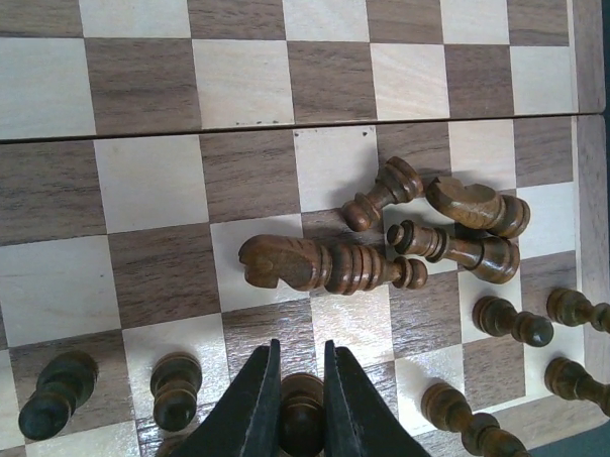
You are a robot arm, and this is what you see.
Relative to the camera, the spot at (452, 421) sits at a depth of 14 cm.
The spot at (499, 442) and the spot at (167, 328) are 11 cm apart.
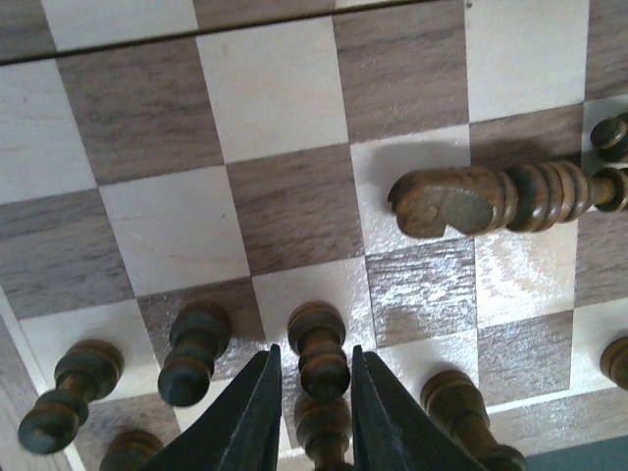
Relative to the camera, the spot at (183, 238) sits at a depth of 10 cm.
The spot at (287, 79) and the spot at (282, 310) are 6 cm apart.
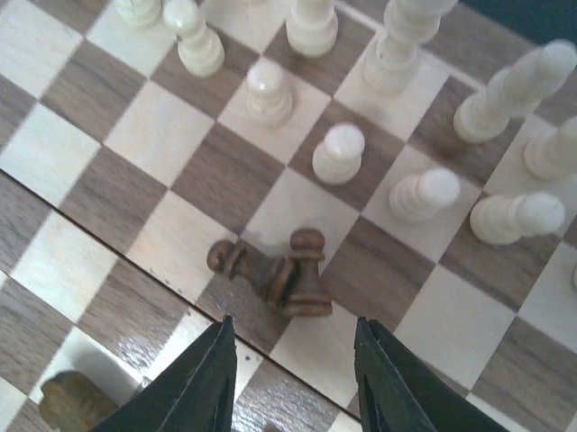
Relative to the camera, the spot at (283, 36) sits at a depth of 13 cm.
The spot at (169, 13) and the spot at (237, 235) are 7 cm apart.
